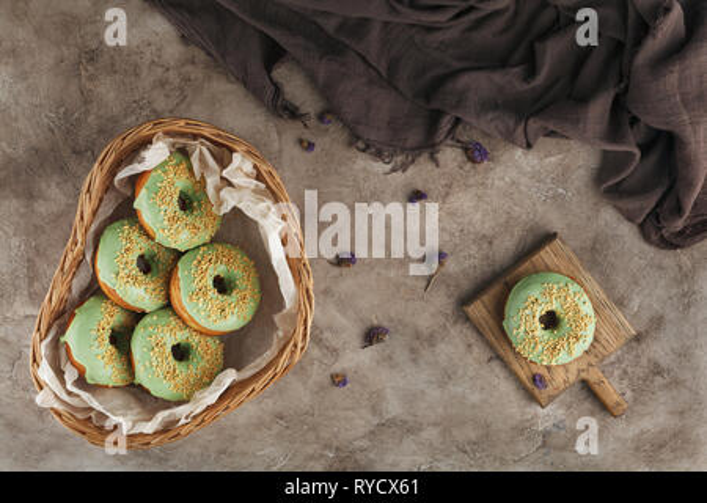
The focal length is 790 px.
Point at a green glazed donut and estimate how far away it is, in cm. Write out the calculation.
Pixel: (175, 205)
Endpoints: (156, 167), (197, 245)
Size in pixels = sqrt((197 - 156)^2 + (245 - 167)^2) = 88 px
True size: about 7.3 cm
Depth = focal length * true size / size in pixels = 790 * 7.3 / 88 = 65.5 cm
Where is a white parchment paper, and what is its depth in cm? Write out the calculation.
Pixel: (241, 345)
Endpoints: (102, 426), (253, 168)
Size in pixels = sqrt((253 - 102)^2 + (426 - 168)^2) = 299 px
True size: about 25.5 cm
Depth = focal length * true size / size in pixels = 790 * 25.5 / 299 = 67.4 cm
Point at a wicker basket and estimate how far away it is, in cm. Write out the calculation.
Pixel: (74, 260)
Endpoints: (153, 121), (184, 436)
Size in pixels = sqrt((184 - 153)^2 + (436 - 121)^2) = 317 px
True size: about 26.4 cm
Depth = focal length * true size / size in pixels = 790 * 26.4 / 317 = 65.8 cm
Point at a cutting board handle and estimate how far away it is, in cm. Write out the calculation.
Pixel: (605, 392)
Endpoints: (588, 368), (622, 414)
Size in pixels = sqrt((622 - 588)^2 + (414 - 368)^2) = 57 px
True size: about 5.6 cm
Depth = focal length * true size / size in pixels = 790 * 5.6 / 57 = 77.6 cm
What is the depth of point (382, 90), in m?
0.724
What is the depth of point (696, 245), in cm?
76.8
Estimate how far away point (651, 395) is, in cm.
78.6
